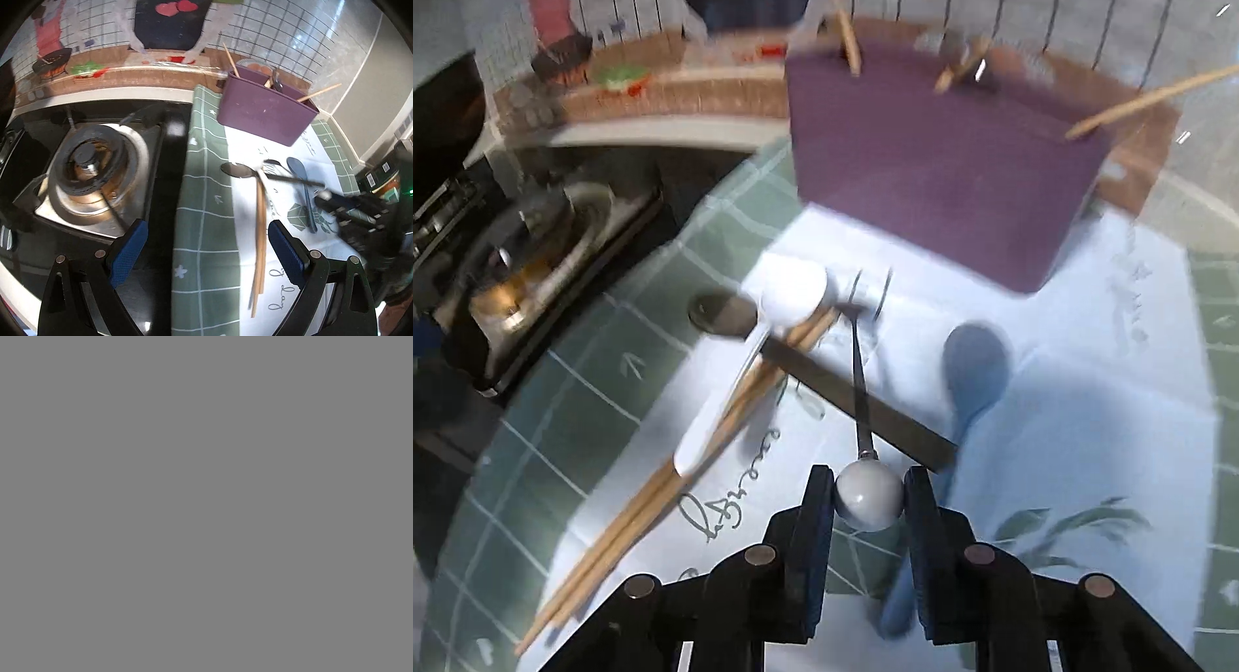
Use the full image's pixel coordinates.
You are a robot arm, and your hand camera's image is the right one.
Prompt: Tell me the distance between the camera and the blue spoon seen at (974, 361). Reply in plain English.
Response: The blue spoon seen at (974, 361) appears at a camera distance of 185 mm.

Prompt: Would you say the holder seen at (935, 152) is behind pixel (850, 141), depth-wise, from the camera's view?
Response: Nope.

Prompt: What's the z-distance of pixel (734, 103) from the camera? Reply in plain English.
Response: The z-distance from the camera to pixel (734, 103) is 380 mm.

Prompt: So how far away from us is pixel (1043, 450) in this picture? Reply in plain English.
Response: From the lens, pixel (1043, 450) is about 159 mm away.

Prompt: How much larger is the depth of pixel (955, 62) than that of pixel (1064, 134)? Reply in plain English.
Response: The camera's distance to pixel (955, 62) is greater than its distance to pixel (1064, 134) by 58 mm.

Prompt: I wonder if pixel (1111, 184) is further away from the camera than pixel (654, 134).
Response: Nope.

